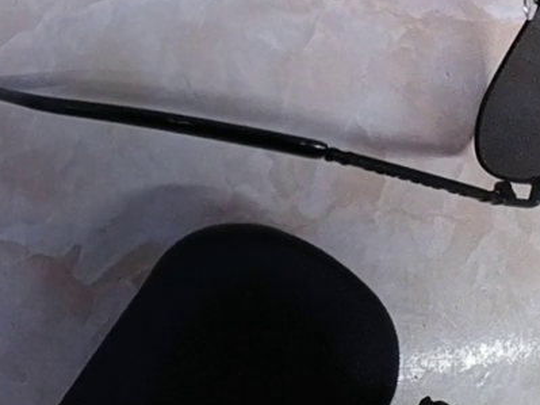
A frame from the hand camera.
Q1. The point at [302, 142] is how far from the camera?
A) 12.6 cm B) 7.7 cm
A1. A) 12.6 cm

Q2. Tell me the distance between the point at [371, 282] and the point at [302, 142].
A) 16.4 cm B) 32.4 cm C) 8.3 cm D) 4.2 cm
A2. D) 4.2 cm

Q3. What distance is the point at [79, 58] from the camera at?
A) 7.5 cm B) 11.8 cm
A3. B) 11.8 cm

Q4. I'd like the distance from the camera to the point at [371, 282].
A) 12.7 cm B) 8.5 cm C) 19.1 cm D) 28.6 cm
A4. A) 12.7 cm

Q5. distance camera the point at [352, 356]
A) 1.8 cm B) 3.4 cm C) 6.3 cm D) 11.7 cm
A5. D) 11.7 cm

